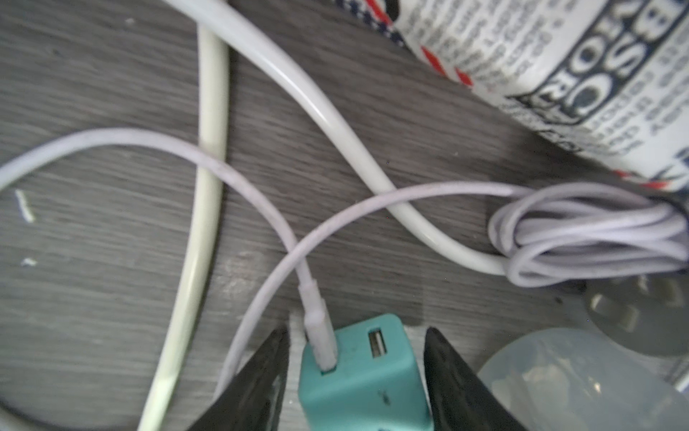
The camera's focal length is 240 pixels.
> I need to know which of the spot at 348,186 and the spot at 436,21 is farther from the camera.
the spot at 348,186
> I need to know which of the spot at 474,246 and the spot at 455,399 is farther from the camera.
the spot at 474,246
> Less than 4.9 inches from the camera: is that where the spot at 410,167 is?
yes
> What is the true 3D distance from the spot at 474,246 to the spot at 348,186?
2.1 inches
> depth from camera for the spot at 447,148
3.2 inches
> Please tell me the depth of the spot at 310,289 as seen from the camera.
3.2 inches
